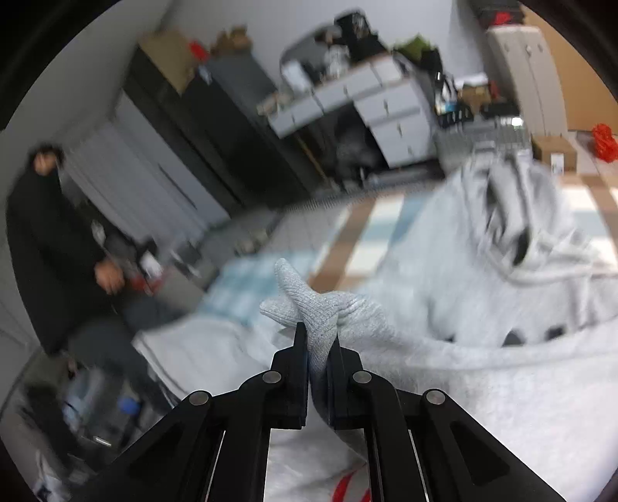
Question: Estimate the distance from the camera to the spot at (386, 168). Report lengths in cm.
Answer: I'd estimate 129.3 centimeters.

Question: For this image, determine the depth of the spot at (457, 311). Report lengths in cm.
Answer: The depth is 19.3 centimeters.

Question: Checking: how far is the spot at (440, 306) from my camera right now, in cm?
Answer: 21.0 centimeters from the camera.

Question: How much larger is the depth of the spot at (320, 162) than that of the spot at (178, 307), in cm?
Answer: Estimated 54.8 centimeters.

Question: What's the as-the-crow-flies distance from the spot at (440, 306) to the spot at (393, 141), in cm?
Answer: That's roughly 112.2 centimeters.

